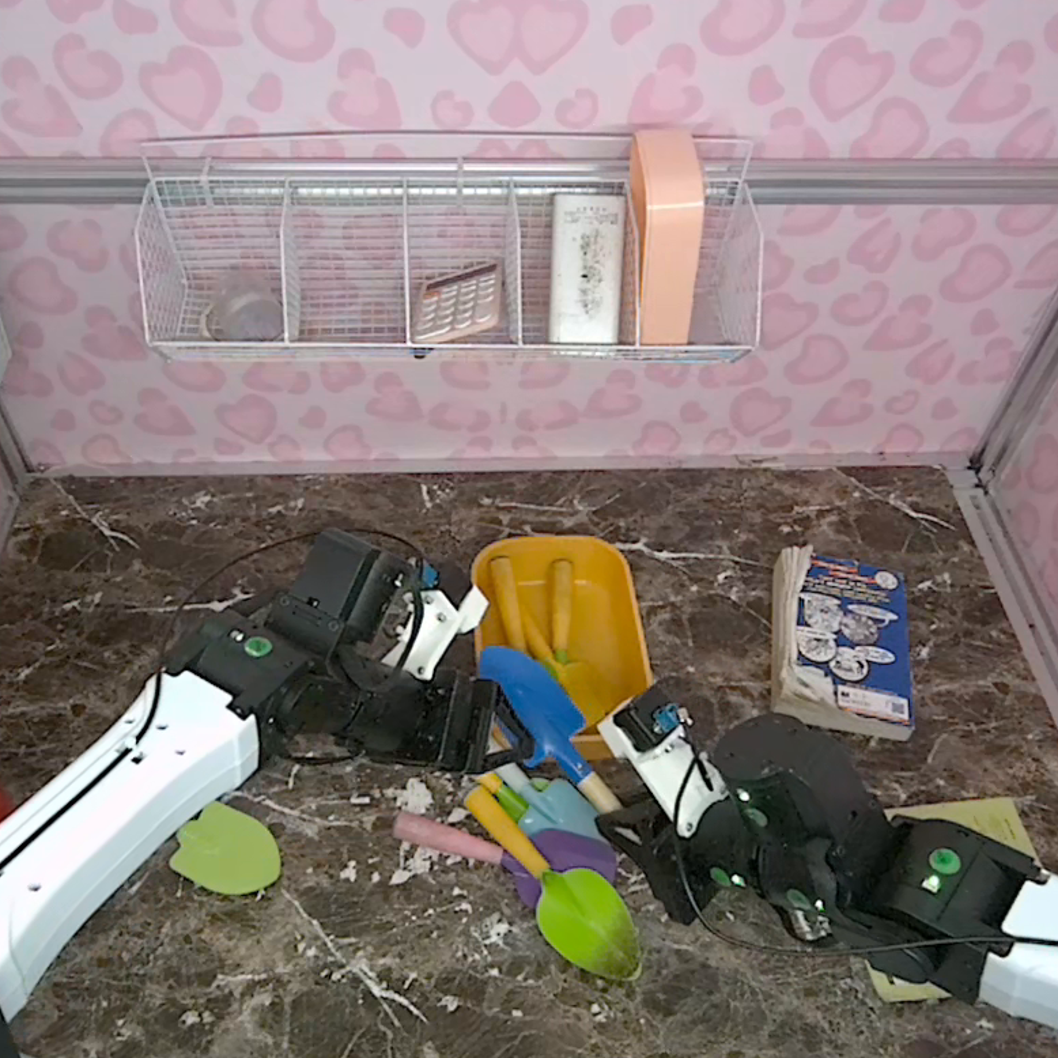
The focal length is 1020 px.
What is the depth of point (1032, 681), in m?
1.04
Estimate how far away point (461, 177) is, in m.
0.94
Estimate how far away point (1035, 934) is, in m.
0.51
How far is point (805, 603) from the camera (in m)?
1.07
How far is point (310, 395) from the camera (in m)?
1.20
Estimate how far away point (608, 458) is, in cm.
126.1
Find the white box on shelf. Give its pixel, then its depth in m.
(588, 230), 0.937 m
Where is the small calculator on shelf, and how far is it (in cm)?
(467, 301), 95.5 cm
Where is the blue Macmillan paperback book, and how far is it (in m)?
(841, 631), 1.042 m
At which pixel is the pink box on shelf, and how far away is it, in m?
(668, 196), 0.828 m
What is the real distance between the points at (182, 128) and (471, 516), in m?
0.51
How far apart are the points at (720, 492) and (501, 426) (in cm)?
27.4
